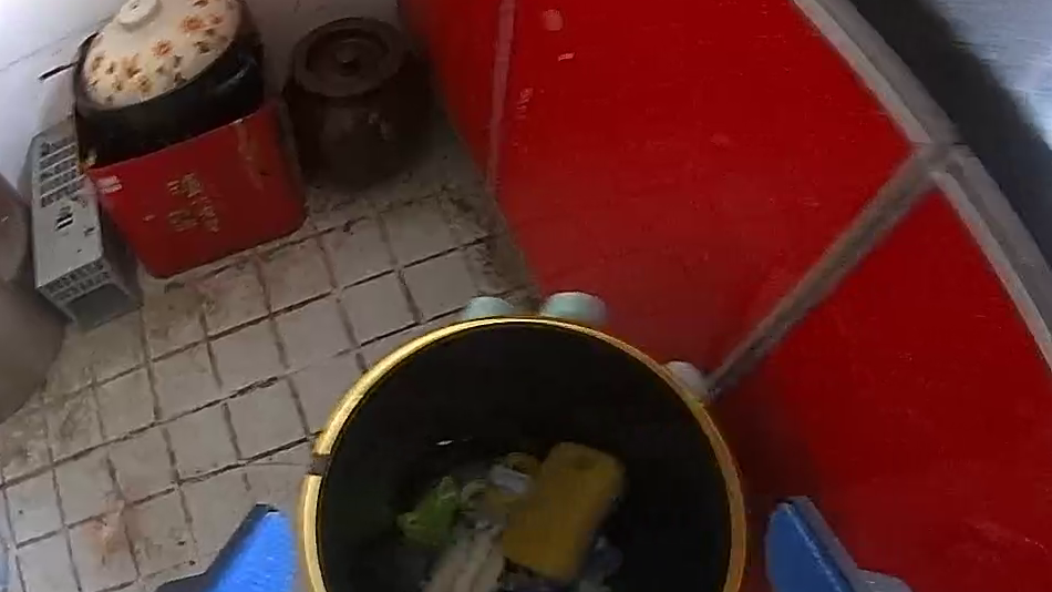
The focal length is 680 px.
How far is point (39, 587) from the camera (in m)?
0.713
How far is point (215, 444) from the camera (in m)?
0.834
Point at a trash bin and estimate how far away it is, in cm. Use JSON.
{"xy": [480, 386], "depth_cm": 46.9}
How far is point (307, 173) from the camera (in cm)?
95.9
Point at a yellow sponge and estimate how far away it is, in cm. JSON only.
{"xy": [548, 537], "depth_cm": 48.6}
